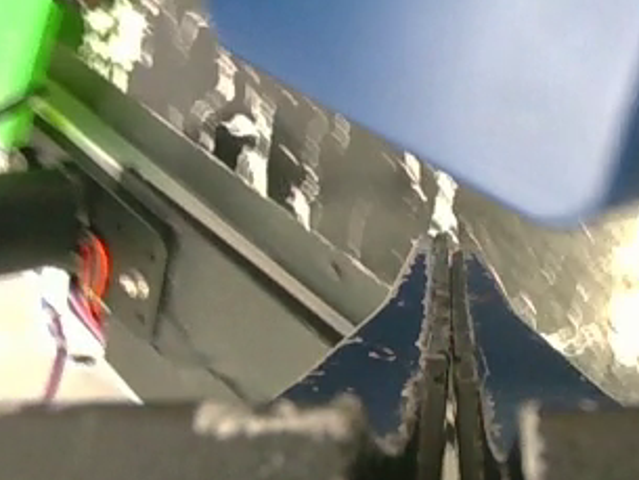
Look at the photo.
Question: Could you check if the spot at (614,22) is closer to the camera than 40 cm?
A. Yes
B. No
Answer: A

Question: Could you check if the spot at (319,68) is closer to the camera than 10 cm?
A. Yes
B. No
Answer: B

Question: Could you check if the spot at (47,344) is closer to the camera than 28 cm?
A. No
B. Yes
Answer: A

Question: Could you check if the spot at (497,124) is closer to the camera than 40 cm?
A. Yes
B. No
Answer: A

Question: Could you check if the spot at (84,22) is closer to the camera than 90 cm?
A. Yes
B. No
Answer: A

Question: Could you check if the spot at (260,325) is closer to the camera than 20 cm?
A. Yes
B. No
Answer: B

